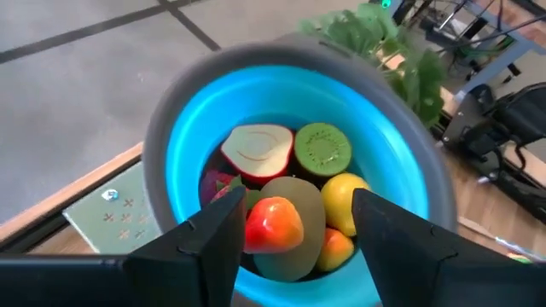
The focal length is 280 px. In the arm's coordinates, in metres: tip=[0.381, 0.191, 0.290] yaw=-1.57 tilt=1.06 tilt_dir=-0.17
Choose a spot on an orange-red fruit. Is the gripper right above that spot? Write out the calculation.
Orange-red fruit: at (274, 227)
Spot straight below the gripper: (265, 249)
Offset right in the picture: about 0.002 m
Offset up in the picture: about 0.009 m
Picture right, in the arm's axes = (cos(yaw), sin(yaw)) = (cos(-1.57), sin(-1.57)) = (0.001, -1.000)
Picture up, in the arm's axes = (-sin(yaw), cos(yaw)) = (1.000, 0.001)
Move = offset right * picture right + offset up * picture up = 0.002 * (0.001, -1.000) + 0.009 * (1.000, 0.001) = (0.009, -0.002) m
Goal = tip + move = (0.381, 0.191) + (0.009, -0.002) = (0.390, 0.189) m
Distance to move = sqrt(0.009^2 + (-0.002)^2) = 0.009 m
Lined up (within 0.02 m)? 0.009 < 0.02, so yes
